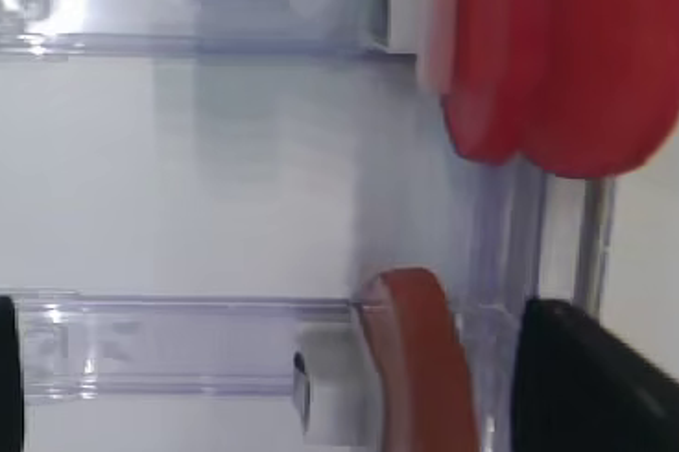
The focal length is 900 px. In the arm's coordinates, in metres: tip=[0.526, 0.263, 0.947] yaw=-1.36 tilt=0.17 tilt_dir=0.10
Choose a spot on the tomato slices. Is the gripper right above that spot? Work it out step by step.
Tomato slices: pixel (569, 8)
Spot straight below the gripper: (250, 108)
Gap right in the image: about 0.073 m
Gap up in the image: about 0.036 m
Image right, in the arm's axes = (cos(yaw), sin(yaw)) = (cos(-1.36), sin(-1.36)) = (0.209, -0.978)
Image up, in the arm's axes = (-sin(yaw), cos(yaw)) = (0.978, 0.209)
Move = gap right * image right + gap up * image up = 0.073 * (0.209, -0.978) + 0.036 * (0.978, 0.209) = (0.050, -0.064) m
Target = tip + move = (0.526, 0.263) + (0.050, -0.064) = (0.576, 0.199) m
Distance to move = sqrt(0.050^2 + (-0.064)^2) = 0.081 m
Lined up (within 0.02 m)? 0.081 >= 0.02, so no
